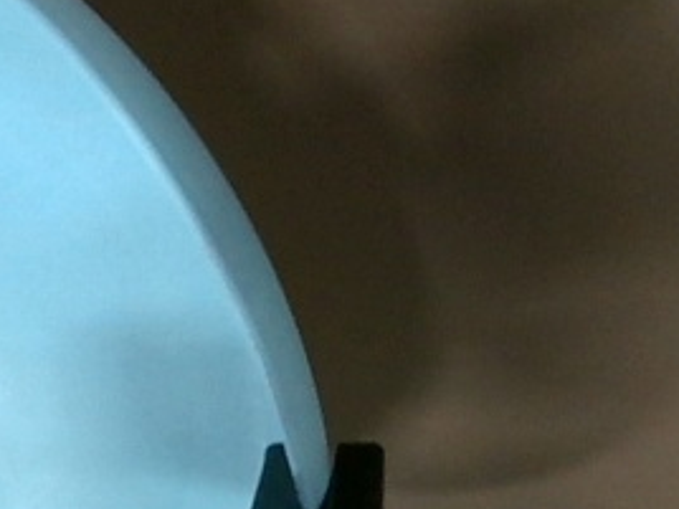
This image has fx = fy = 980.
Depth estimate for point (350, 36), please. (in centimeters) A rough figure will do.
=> 19
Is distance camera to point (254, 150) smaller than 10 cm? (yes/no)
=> No
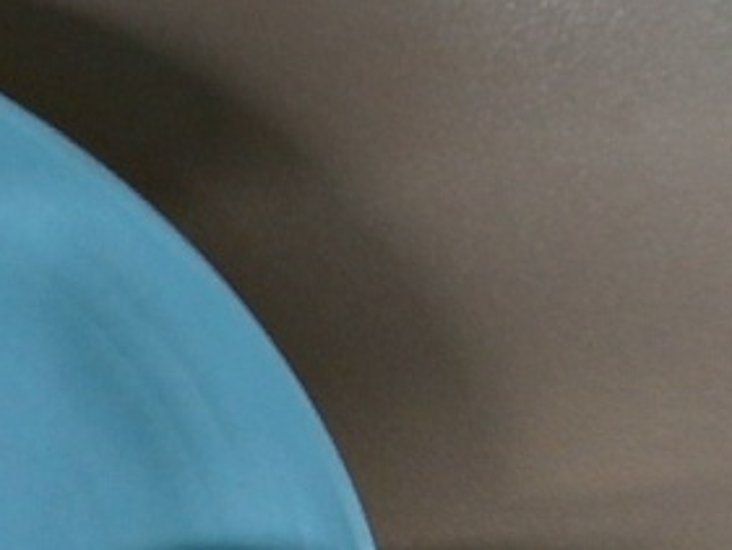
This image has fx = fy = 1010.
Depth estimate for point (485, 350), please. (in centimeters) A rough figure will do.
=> 15
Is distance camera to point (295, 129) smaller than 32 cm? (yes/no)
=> Yes
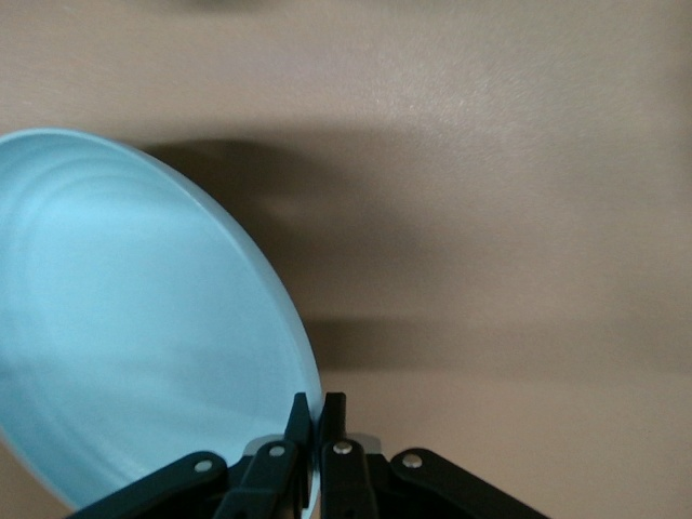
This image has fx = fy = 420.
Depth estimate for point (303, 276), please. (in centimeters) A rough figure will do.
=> 20
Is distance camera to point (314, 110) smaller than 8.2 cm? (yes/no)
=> No
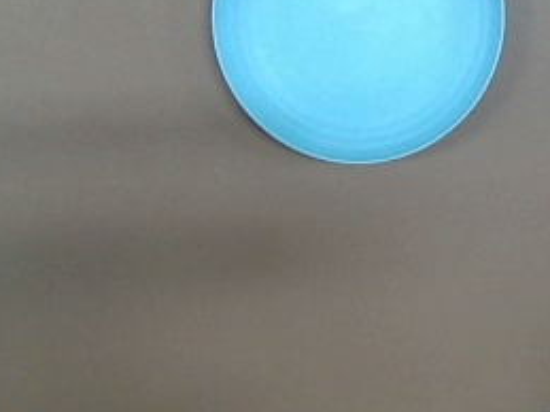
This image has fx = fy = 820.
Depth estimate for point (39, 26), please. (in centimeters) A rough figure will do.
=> 60
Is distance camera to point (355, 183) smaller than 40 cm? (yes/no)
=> No
